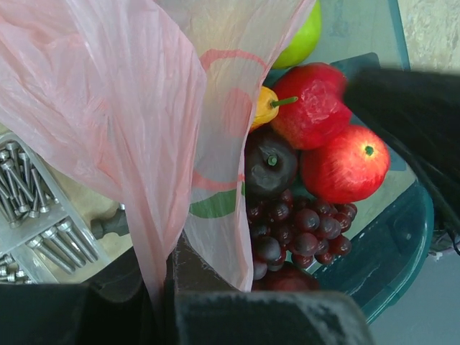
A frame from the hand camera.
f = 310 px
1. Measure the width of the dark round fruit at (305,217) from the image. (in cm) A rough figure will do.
2 centimeters
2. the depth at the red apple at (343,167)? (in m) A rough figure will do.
0.27 meters
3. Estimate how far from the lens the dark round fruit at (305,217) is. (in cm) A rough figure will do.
27 centimeters
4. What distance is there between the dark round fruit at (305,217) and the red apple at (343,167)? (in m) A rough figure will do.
0.06 meters
